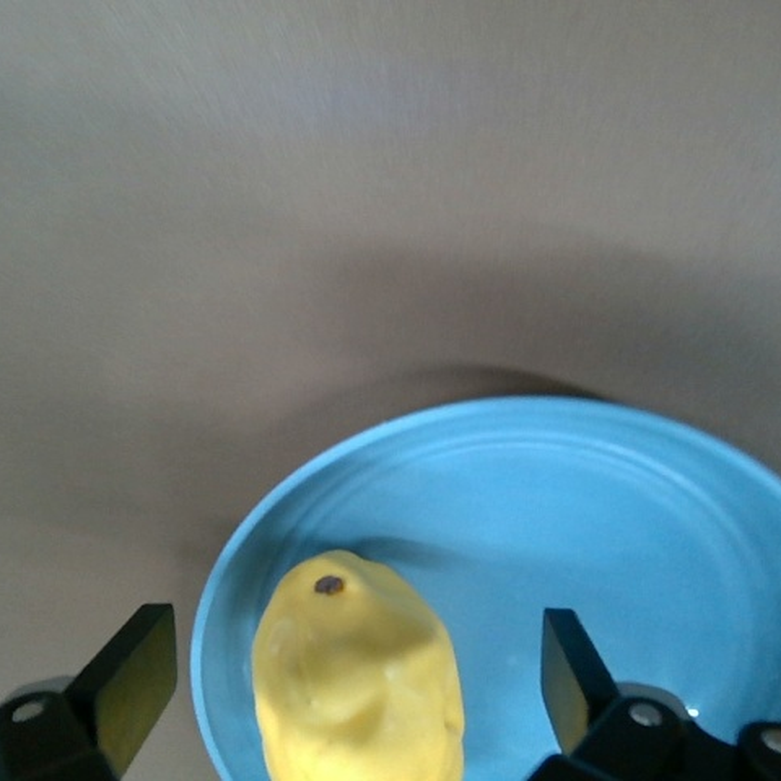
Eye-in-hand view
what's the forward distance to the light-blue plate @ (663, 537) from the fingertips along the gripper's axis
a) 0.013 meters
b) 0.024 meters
b
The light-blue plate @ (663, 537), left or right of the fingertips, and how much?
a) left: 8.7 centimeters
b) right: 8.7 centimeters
b
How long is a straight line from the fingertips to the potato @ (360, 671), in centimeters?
1.7 centimeters
